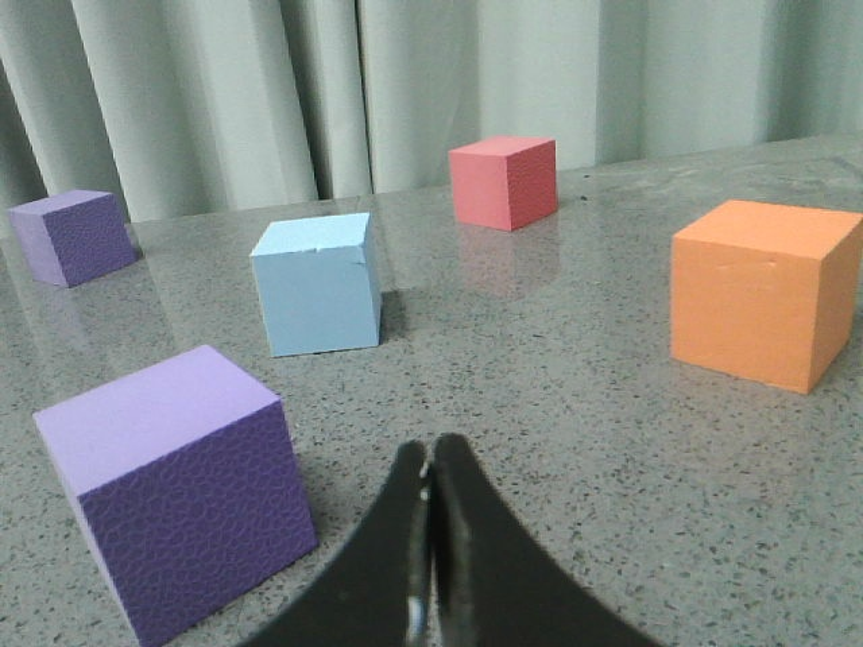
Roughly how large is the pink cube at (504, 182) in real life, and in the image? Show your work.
Real size: about 8.3 cm
Edge pixels: (451, 184), (554, 181)
Apparent size = sqrt((554 - 451)^2 + (184 - 181)^2) = 103 px
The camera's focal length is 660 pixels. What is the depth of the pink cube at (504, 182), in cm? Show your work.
Depth = focal length * real size / apparent size = 660 * 8.3 / 103 = 53.2 cm
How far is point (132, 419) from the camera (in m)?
0.207
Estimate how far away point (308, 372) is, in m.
0.350
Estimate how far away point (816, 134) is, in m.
0.711
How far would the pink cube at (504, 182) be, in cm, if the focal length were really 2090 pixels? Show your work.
Depth = focal length * real size / apparent size = 2090 * 8.3 / 103 = 168.4 cm
